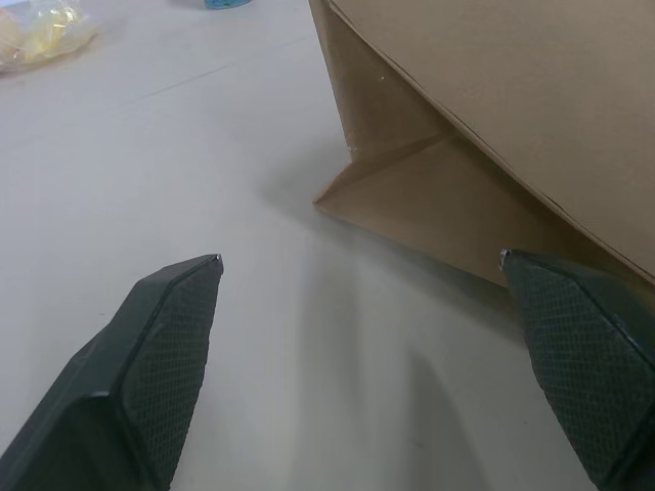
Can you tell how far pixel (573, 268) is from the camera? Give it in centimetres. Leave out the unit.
8
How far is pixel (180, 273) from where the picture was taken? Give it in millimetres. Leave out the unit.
80
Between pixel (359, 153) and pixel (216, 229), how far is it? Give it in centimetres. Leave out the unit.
7
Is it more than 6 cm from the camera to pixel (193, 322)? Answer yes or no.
yes
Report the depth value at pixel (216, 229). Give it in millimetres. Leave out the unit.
185
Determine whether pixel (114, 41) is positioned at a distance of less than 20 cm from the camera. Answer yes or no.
no
